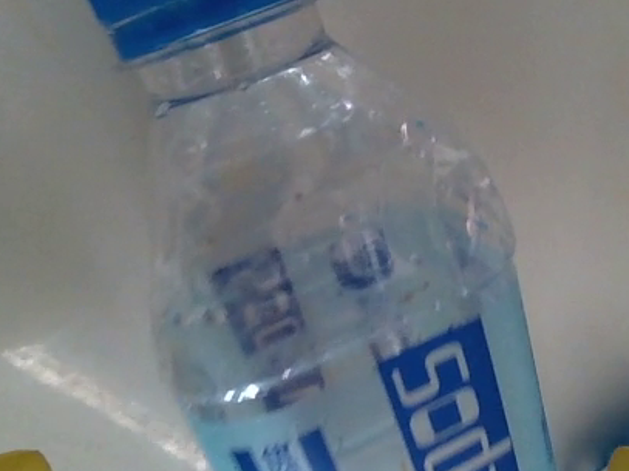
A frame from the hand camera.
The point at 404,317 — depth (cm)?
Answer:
8.1 cm.
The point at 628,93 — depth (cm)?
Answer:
14.6 cm.
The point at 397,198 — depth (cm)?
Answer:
8.2 cm.
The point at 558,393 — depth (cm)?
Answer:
16.8 cm.
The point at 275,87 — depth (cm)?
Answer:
8.2 cm.
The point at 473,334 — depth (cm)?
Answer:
8.4 cm.
